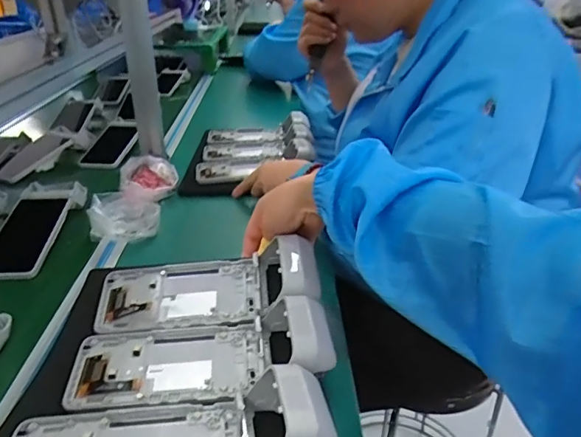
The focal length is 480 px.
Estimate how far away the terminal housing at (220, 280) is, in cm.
49.5
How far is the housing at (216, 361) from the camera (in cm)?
41.5
